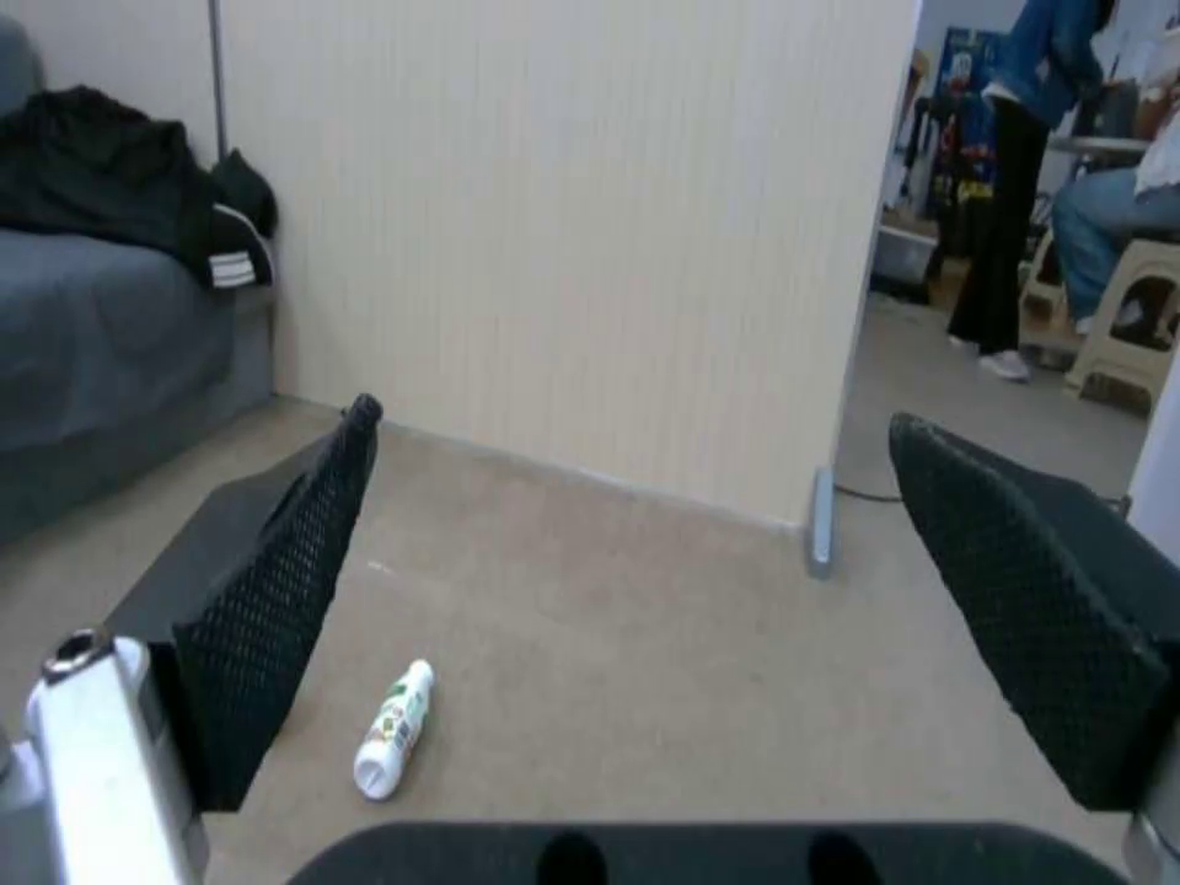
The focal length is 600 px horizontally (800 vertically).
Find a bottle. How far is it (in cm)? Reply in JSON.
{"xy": [395, 730], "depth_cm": 63.2}
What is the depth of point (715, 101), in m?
1.030
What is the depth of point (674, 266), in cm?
110.9
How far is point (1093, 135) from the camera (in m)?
2.477
